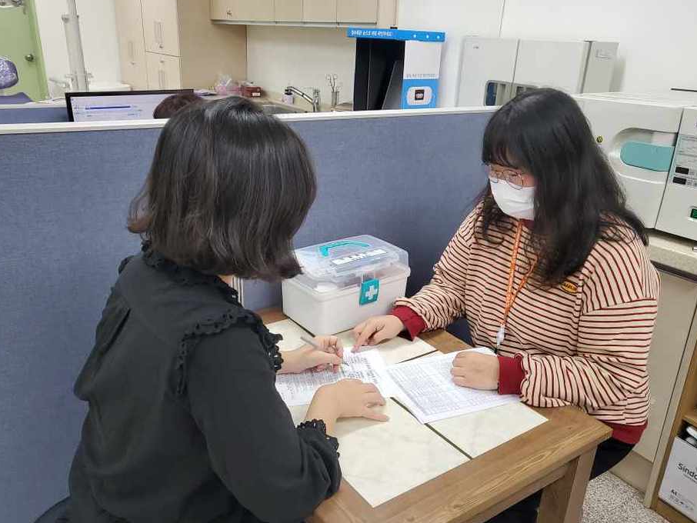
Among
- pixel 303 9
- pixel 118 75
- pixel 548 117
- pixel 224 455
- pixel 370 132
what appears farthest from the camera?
pixel 118 75

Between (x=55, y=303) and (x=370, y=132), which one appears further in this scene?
(x=370, y=132)

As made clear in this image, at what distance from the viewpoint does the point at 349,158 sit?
1.46 meters

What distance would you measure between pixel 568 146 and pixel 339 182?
23.4 inches

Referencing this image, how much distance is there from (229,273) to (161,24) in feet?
14.5

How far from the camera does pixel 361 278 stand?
1320mm

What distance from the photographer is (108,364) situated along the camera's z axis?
2.57 ft

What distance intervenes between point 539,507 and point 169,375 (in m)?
0.82

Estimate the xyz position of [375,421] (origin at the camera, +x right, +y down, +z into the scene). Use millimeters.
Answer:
(46, 281, 977)

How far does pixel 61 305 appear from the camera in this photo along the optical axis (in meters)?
1.14

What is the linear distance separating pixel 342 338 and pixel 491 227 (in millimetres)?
434

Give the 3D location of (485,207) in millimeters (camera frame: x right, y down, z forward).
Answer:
(321, -128, 1320)

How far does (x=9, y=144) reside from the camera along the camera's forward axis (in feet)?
3.25

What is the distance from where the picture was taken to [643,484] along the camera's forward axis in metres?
1.83

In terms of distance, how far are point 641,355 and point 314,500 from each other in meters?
0.69

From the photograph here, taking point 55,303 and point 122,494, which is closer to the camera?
point 122,494

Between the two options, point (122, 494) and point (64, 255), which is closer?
point (122, 494)

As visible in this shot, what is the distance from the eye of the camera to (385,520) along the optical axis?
0.77 m

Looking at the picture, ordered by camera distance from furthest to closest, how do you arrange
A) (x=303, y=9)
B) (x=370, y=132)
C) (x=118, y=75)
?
(x=118, y=75) > (x=303, y=9) > (x=370, y=132)

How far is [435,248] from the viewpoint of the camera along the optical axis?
5.87 feet

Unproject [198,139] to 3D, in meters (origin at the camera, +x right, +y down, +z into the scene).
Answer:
(-0.20, -0.16, 0.74)

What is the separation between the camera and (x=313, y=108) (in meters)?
3.92

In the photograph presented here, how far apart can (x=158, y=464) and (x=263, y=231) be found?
34 cm
